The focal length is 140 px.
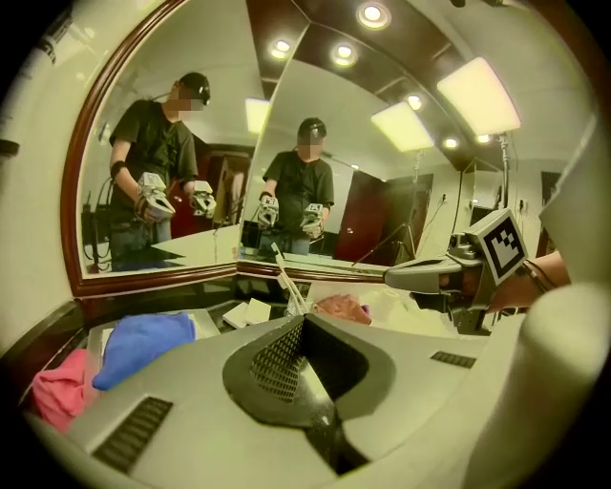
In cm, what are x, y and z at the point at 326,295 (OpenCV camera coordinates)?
(8.4, 18.4, 48.0)

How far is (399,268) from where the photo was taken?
174 millimetres

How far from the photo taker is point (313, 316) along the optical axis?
0.099 m

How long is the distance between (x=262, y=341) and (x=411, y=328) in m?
0.619

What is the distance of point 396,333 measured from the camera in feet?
0.214

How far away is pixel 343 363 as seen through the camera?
2.44 inches

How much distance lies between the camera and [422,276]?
143mm

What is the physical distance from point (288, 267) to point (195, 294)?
0.861 ft

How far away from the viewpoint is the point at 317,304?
449 mm

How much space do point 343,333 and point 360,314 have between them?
393 mm

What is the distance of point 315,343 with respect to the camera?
86mm

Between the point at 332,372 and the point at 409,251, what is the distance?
1073 mm

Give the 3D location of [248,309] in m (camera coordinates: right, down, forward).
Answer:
(-0.140, 0.177, 0.347)

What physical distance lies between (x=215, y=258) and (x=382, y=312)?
56.6cm

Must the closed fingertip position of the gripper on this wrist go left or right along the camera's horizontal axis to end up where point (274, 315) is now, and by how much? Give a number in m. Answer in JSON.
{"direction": "left", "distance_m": 0.087}

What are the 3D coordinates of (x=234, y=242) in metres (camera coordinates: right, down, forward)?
(-0.179, -0.002, 0.361)

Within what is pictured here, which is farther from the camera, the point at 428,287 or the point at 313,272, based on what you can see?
the point at 313,272

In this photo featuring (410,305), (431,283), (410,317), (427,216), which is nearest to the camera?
(431,283)

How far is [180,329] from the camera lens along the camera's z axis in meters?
0.179

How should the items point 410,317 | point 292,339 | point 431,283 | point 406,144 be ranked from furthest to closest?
point 406,144 → point 410,317 → point 431,283 → point 292,339

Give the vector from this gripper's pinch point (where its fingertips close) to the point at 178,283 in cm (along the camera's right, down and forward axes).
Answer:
(-27.7, 3.4, 14.0)

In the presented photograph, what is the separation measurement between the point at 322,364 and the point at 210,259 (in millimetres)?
335

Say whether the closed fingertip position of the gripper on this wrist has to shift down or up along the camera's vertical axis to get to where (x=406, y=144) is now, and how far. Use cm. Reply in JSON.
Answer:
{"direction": "up", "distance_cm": 79.4}

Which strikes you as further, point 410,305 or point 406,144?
point 406,144

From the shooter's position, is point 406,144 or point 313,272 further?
point 406,144

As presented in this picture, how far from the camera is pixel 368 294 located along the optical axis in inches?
19.71

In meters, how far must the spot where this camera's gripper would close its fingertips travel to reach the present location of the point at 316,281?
0.353
